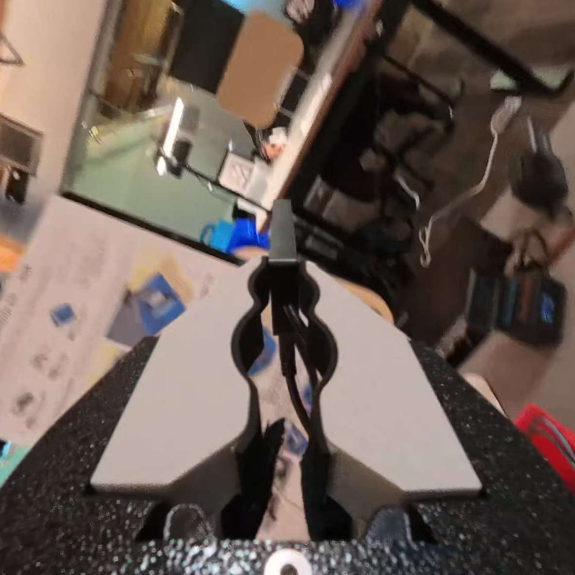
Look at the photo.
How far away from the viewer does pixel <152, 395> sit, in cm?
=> Looks like 7.8 cm.
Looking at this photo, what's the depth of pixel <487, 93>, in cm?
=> Approximately 219.3 cm.
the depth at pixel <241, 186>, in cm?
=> The depth is 269.4 cm.
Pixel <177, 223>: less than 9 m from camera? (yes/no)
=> Yes.
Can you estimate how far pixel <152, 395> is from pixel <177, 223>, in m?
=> Somewhere around 4.179 m.
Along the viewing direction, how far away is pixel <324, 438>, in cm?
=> Looks like 7.1 cm.
